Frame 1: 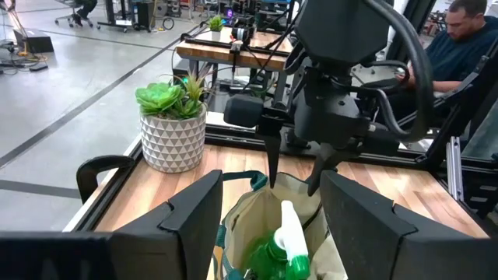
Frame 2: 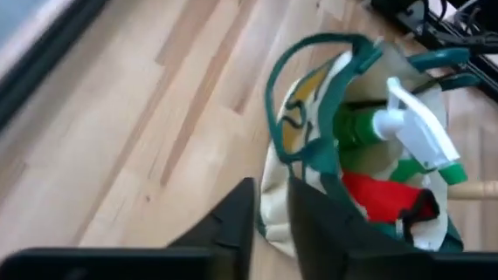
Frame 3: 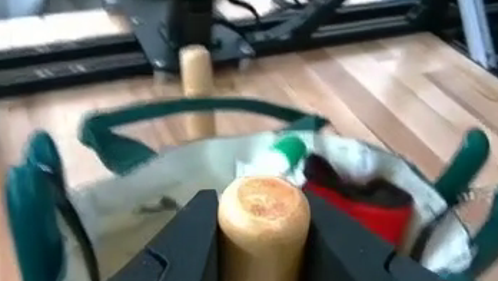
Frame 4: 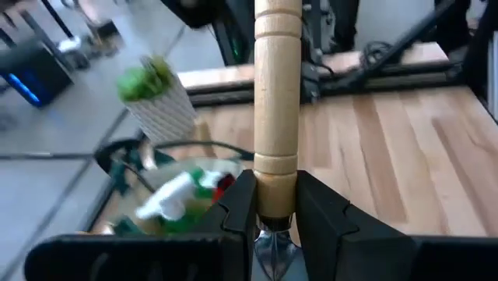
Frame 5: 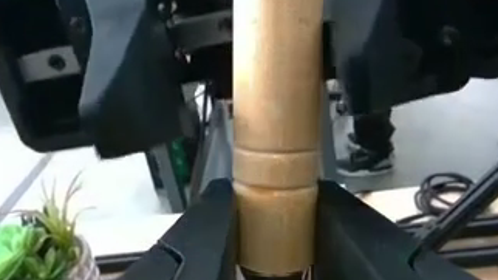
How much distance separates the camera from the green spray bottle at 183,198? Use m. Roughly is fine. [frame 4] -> 0.3
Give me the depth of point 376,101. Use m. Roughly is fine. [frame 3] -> 0.6
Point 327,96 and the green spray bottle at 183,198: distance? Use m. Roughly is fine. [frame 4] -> 0.4
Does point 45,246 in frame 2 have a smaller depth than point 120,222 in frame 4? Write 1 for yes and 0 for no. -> 1
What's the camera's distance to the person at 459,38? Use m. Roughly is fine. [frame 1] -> 1.8
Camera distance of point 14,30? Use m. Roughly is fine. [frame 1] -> 3.5
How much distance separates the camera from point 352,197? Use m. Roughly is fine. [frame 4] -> 0.4
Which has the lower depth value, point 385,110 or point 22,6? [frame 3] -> point 385,110
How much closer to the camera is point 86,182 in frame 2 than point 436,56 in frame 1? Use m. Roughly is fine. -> 1.7
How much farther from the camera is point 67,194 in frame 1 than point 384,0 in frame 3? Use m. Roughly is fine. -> 0.8
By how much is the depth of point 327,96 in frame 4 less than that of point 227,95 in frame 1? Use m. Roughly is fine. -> 2.2
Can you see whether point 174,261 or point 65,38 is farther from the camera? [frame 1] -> point 65,38
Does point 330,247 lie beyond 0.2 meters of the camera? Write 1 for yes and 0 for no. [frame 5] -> 0
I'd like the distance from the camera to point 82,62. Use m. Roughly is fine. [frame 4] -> 3.5
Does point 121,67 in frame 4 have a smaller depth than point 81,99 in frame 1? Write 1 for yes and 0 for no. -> 0
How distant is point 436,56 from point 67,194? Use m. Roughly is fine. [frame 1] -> 2.8
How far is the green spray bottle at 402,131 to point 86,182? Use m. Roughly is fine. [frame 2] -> 0.3
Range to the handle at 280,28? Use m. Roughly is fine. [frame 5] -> 0.1
